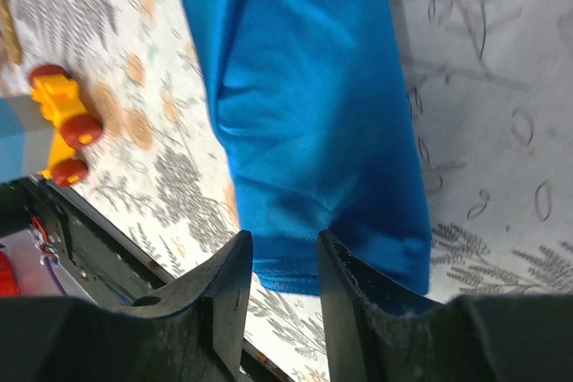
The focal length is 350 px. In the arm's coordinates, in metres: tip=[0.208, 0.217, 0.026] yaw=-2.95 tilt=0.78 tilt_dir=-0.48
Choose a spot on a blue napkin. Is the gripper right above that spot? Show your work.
Blue napkin: pixel (300, 59)
Spot straight below the gripper: (295, 229)
Offset right in the picture ≈ -0.001 m
Offset up in the picture ≈ 0.072 m
Picture right, in the arm's axes = (cos(yaw), sin(yaw)) = (cos(-2.95), sin(-2.95)) = (-0.982, -0.190)
Picture up, in the arm's axes = (-sin(yaw), cos(yaw)) = (0.190, -0.982)
Move = offset right × picture right + offset up × picture up = -0.001 × (-0.982, -0.190) + 0.072 × (0.190, -0.982) = (0.015, -0.071) m
New position = tip + move = (0.208, 0.217) + (0.015, -0.071) = (0.223, 0.146) m
Distance to move = √(0.015² + (-0.071)²) = 0.073 m
Lined up (within 0.02 m)? 0.073 ≥ 0.02, so no
